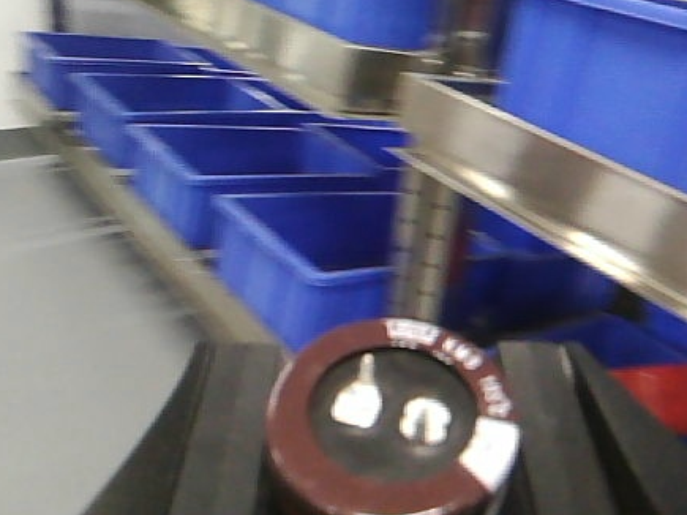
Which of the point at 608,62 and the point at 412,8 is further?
the point at 412,8

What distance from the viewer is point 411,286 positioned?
1.088 m

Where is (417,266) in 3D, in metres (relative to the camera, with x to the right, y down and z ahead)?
(0.100, 0.012, 1.064)

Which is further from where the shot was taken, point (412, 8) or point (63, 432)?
point (63, 432)

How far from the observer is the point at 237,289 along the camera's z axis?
5.108 ft

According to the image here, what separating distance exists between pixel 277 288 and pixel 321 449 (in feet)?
4.351

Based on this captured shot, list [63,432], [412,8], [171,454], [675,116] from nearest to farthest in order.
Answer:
[171,454] → [675,116] → [412,8] → [63,432]

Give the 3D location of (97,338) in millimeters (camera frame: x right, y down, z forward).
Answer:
(-593, 193, 1964)

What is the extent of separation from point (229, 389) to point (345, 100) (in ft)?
3.445

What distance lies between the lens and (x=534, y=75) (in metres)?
0.846

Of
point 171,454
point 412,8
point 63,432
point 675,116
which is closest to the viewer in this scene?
point 171,454

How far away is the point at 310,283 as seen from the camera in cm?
130.6

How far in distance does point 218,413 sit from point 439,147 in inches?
33.93

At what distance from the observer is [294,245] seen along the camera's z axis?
1642 millimetres

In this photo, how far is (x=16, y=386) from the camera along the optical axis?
181.0 centimetres

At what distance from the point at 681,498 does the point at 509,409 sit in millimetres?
25

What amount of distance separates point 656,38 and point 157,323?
5.142 feet

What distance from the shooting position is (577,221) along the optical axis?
78.6 cm

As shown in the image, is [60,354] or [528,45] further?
[60,354]

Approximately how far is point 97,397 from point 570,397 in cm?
180.7

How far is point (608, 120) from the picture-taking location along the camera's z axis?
30.27 inches

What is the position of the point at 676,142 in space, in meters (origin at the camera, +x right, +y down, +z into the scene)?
(0.309, -0.106, 0.710)

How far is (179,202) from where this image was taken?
1693 mm
